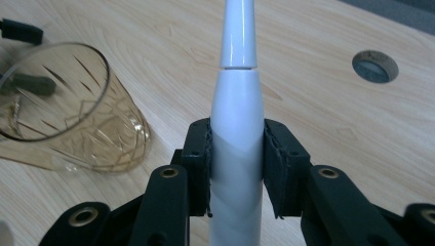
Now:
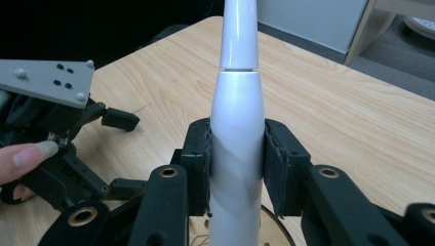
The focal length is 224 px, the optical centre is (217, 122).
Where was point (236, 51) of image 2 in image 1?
moved
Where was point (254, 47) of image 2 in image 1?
moved
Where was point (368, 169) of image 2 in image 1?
hidden
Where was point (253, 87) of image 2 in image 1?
moved
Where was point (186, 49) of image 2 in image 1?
out of view
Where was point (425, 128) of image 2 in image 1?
[295, 13]
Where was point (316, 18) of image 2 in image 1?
out of view
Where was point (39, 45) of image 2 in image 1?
out of view
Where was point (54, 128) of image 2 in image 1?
moved
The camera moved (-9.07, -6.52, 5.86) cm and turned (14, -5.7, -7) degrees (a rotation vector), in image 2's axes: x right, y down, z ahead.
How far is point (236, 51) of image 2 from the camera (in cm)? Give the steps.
Same point in image 1: it moved, so can't triangulate
Estimated depth ≈ 8.4 cm
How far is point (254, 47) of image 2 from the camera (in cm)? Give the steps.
Same point in image 1: it moved, so can't triangulate
Estimated depth ≈ 8.6 cm
